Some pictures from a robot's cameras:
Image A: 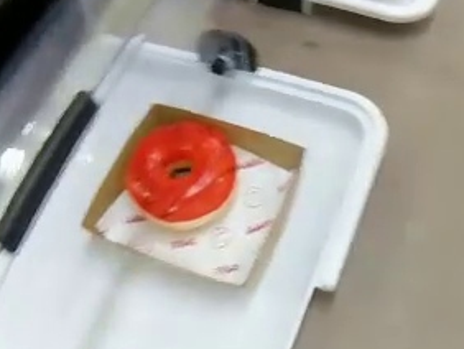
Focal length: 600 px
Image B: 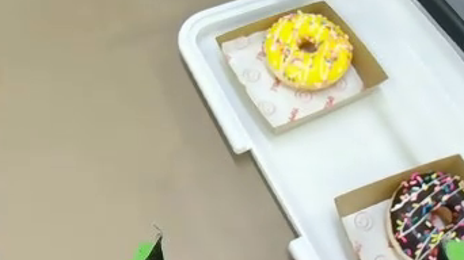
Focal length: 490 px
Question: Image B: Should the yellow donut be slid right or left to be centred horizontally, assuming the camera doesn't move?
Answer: Left.

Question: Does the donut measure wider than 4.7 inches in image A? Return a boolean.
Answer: False

